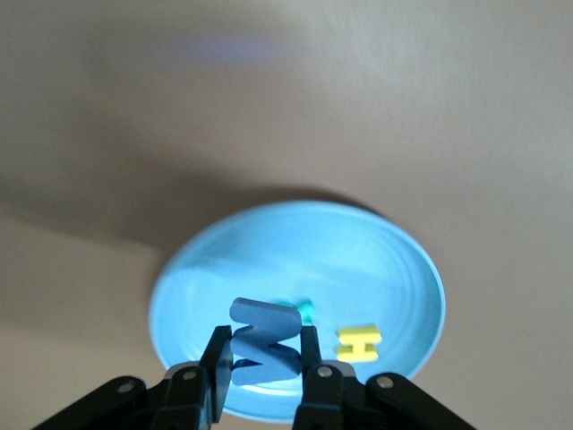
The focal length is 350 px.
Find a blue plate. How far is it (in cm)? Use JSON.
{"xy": [335, 255], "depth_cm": 23.0}
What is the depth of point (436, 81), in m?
0.19
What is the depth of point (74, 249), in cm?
22.1
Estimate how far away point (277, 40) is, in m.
0.17
